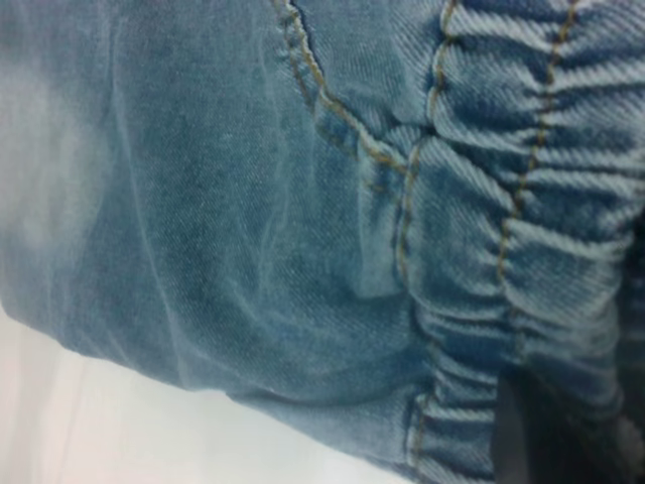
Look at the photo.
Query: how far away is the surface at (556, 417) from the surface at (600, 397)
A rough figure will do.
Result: It comes to 1 cm.
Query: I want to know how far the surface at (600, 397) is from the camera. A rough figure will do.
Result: It's roughly 11 cm from the lens.
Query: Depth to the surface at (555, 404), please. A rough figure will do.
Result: Looks like 11 cm.
